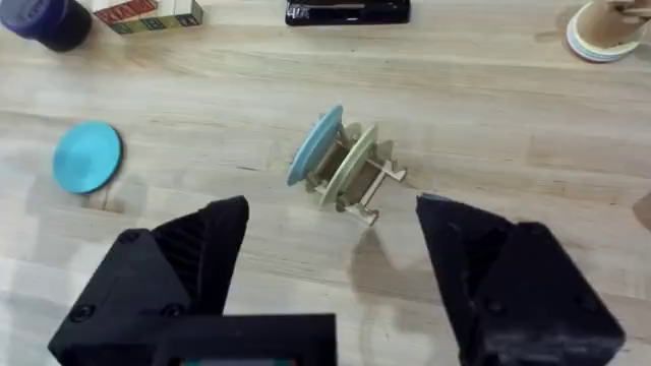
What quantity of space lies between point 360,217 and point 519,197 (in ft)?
0.637

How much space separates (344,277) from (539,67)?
37.3 centimetres

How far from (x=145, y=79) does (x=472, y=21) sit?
0.503 meters

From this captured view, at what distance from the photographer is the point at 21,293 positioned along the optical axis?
544mm

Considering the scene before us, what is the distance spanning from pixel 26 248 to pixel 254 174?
371 millimetres

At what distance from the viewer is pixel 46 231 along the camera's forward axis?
22.12 inches

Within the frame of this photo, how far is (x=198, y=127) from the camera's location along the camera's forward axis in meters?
0.557

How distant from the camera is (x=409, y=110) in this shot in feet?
1.656

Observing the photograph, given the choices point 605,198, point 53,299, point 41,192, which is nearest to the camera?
point 605,198

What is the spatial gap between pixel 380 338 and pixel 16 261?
54.8 centimetres

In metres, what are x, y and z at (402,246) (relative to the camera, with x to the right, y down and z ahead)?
(0.090, 0.086, 0.464)

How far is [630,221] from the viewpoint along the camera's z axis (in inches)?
16.76

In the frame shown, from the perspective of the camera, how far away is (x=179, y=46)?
59.9 centimetres

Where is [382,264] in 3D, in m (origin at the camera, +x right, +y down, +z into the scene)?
(0.066, 0.109, 0.463)

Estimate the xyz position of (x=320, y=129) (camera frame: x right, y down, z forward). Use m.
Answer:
(-0.010, -0.052, 0.399)

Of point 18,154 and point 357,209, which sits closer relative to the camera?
point 357,209

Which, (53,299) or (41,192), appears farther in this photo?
(41,192)

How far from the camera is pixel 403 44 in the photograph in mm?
530

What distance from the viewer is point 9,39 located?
67.1 cm

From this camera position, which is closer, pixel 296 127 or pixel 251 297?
pixel 251 297

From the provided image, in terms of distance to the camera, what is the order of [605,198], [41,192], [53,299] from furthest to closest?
[41,192], [53,299], [605,198]

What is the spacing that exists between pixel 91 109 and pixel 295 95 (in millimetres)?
342

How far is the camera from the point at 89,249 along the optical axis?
54.1 centimetres
